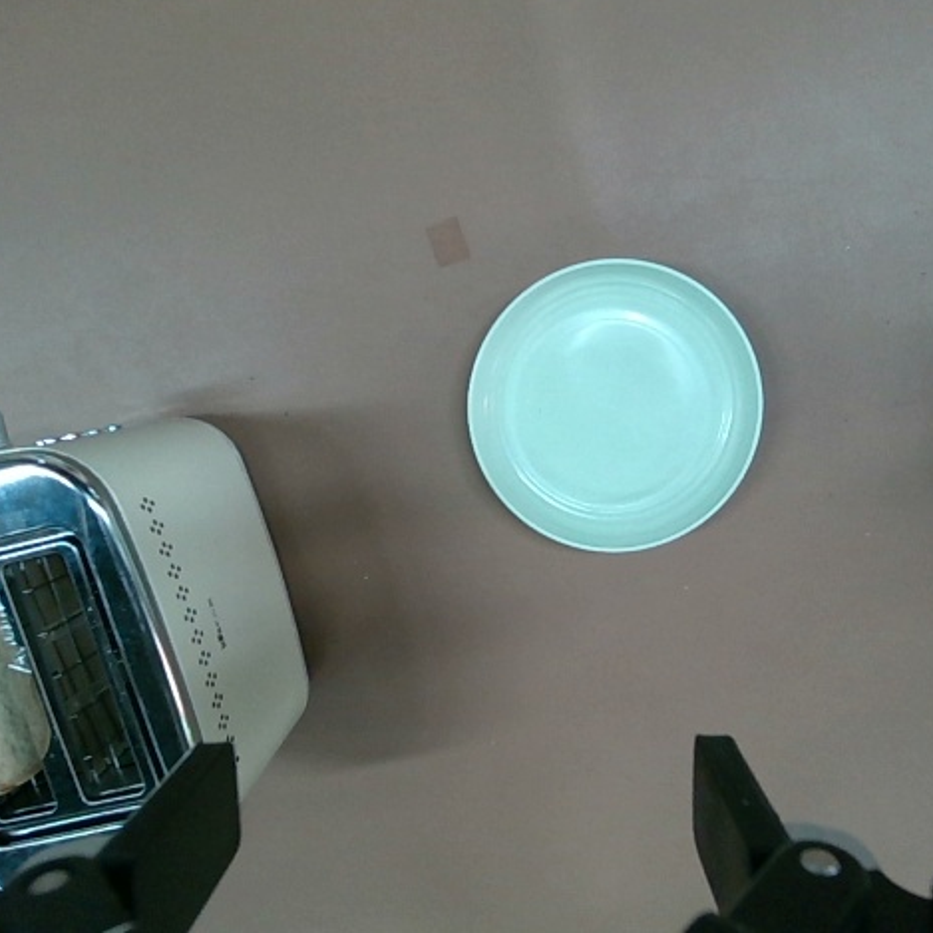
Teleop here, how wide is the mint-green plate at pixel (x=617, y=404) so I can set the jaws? 200 millimeters
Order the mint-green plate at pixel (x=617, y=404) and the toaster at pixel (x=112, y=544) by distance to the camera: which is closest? the toaster
